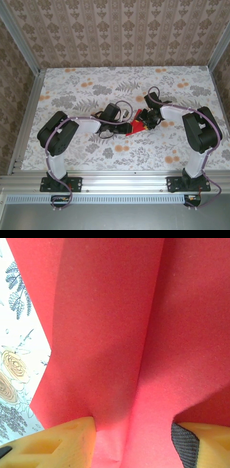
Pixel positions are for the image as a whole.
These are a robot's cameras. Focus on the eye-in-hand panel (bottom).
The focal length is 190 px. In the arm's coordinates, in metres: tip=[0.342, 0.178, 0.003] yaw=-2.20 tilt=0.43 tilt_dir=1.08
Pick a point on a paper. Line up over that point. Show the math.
Paper: at (151, 333)
Where the gripper would land: (142, 421)
Offset right in the picture: about 0.003 m
Offset up in the picture: about 0.048 m
Picture right, in the arm's axes = (cos(yaw), sin(yaw)) = (cos(-2.20), sin(-2.20)) = (-0.589, -0.808)
Picture up, in the arm's axes = (-sin(yaw), cos(yaw)) = (0.808, -0.589)
Move = offset right * picture right + offset up * picture up = 0.003 * (-0.589, -0.808) + 0.048 * (0.808, -0.589) = (0.037, -0.031) m
New position = tip + move = (0.342, 0.178) + (0.037, -0.031) = (0.379, 0.147) m
Length of the move = sqrt(0.037^2 + (-0.031)^2) = 0.048 m
Lined up before the move (within 0.02 m)? 0.048 >= 0.02, so no
